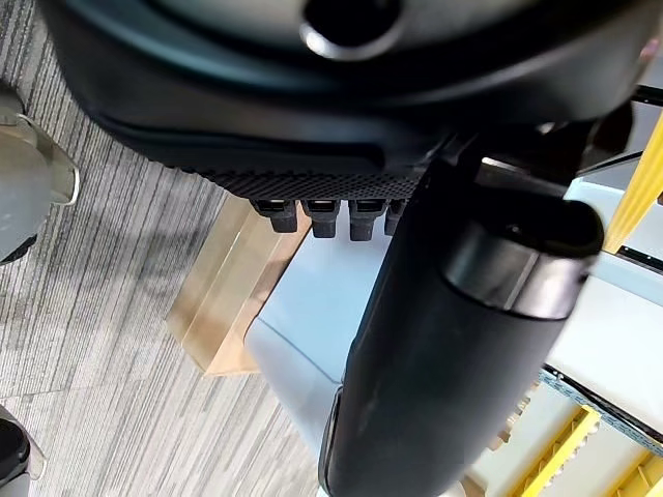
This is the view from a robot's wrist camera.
The real-world distance between the spot at pixel <544, 304> and the spot at pixel <49, 445> is approximately 93.0cm.
Measured in 3D, the distance from the spot at pixel <411, 177> to the spot at pixel <126, 360> is 78.3cm.
Of the spot at pixel <101, 213> and the spot at pixel <411, 177>, nearest the camera position is the spot at pixel <411, 177>.
The distance of the spot at pixel <33, 275> from the spot at pixel <101, 213> is about 13.5cm.
The camera is separated from the spot at pixel <49, 445> by 62.3cm.
The spot at pixel <126, 360> lies at roughly 65.3cm from the camera.
The spot at pixel <108, 447> sits 72.8cm from the camera.
